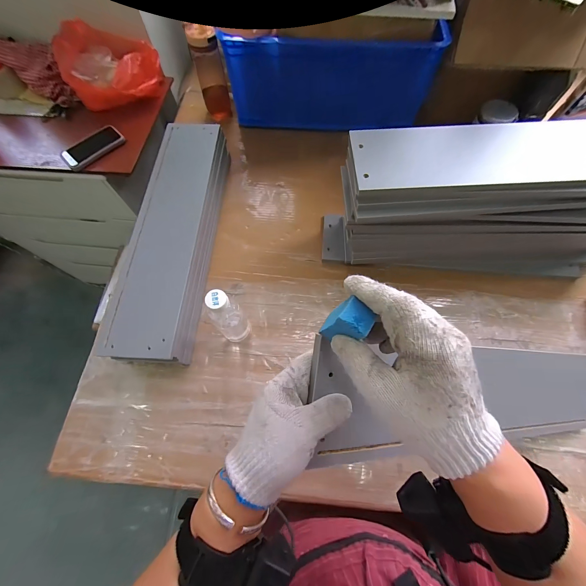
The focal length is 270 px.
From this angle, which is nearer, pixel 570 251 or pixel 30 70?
pixel 570 251

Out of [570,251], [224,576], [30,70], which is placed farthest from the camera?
[30,70]

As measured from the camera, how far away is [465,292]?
572 millimetres

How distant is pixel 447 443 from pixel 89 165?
0.922 m

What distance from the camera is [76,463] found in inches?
18.62

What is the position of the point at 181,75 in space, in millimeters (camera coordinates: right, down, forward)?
(-366, -715, 875)

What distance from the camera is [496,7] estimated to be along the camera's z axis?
532mm

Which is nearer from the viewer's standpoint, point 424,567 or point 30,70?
point 424,567

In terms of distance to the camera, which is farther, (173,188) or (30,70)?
(30,70)

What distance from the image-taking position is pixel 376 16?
21.99 inches

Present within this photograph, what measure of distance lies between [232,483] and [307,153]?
31.59 inches

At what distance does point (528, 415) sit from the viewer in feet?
1.810

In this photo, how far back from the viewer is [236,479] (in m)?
0.217

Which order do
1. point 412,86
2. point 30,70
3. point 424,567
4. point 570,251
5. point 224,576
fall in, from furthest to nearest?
point 30,70 > point 412,86 > point 570,251 > point 424,567 > point 224,576

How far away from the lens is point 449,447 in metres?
0.168

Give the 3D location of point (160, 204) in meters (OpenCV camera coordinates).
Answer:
(-0.286, -0.192, 0.576)

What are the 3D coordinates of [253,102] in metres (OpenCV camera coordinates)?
(-0.109, -0.526, 0.734)

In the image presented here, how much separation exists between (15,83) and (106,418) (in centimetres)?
102.7

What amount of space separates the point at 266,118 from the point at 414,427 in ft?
2.855

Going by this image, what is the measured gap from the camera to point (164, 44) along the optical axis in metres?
0.791

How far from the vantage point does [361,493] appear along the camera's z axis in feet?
1.405

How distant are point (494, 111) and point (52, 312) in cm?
210.0

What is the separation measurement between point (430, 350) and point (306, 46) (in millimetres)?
765
